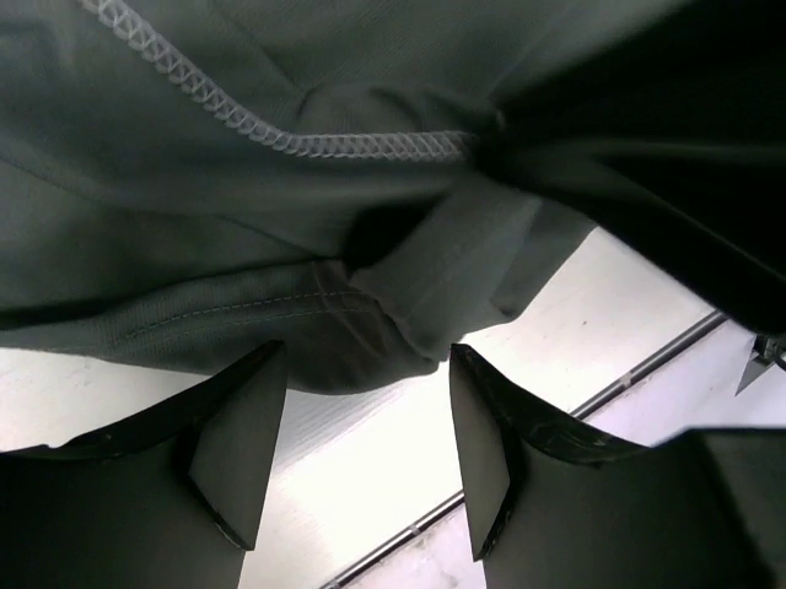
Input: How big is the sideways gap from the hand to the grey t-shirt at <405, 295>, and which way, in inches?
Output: 0.5 in to the right
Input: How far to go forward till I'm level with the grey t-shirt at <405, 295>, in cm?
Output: approximately 1.5 cm
